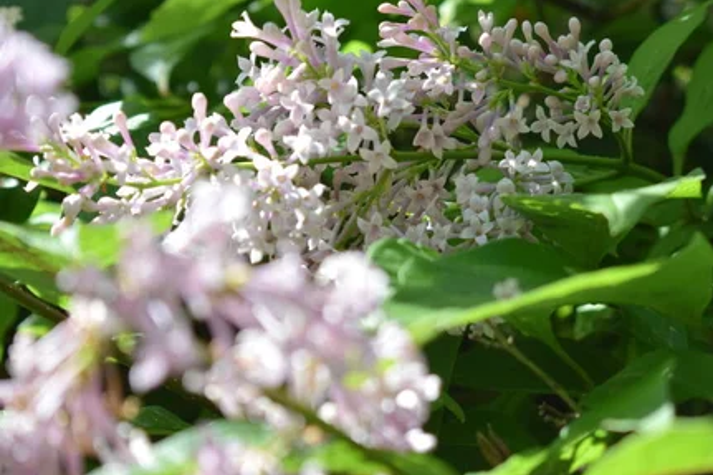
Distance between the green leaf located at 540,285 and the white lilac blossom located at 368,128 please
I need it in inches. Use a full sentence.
The green leaf located at 540,285 and the white lilac blossom located at 368,128 sit about 2.8 in from each other.
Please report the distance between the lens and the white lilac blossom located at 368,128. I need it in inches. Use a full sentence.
Seen from the camera, the white lilac blossom located at 368,128 lies at a depth of 21.0 in.
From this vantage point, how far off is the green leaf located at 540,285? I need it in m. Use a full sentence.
From the lens, the green leaf located at 540,285 is about 0.493 m away.
